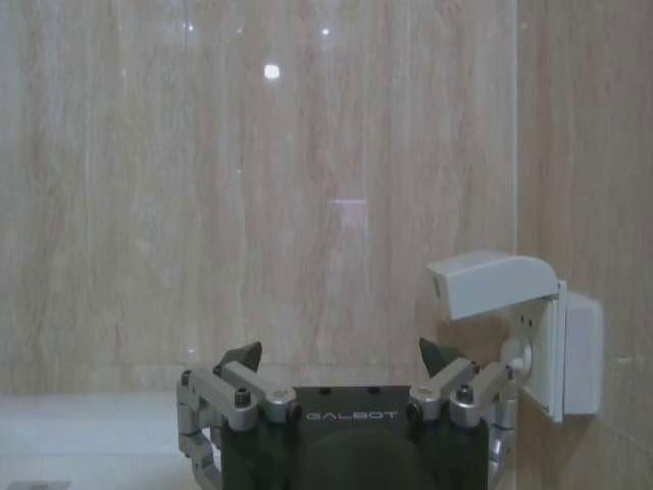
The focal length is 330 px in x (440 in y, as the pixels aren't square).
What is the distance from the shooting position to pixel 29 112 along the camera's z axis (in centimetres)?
47.3

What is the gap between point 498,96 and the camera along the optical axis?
45.8cm

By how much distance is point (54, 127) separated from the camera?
473mm

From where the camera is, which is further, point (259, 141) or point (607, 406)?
point (259, 141)

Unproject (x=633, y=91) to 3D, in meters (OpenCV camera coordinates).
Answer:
(0.234, -0.093, 0.248)

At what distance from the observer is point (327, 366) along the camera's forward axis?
0.452 meters

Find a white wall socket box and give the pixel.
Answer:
(510, 327)

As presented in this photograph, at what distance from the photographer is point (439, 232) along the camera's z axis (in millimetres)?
462

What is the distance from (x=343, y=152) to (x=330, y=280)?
0.139m

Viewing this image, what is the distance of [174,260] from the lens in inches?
18.18

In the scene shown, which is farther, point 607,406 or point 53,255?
point 53,255

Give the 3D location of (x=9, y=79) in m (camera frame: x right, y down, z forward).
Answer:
(-0.467, -0.190, 0.476)

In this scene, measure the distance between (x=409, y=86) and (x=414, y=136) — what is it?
0.187 ft

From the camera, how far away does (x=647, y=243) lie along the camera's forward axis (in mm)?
238

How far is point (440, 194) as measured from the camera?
466mm

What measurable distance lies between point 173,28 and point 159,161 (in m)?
0.154

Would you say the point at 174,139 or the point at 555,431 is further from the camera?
the point at 174,139

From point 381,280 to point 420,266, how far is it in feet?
0.190
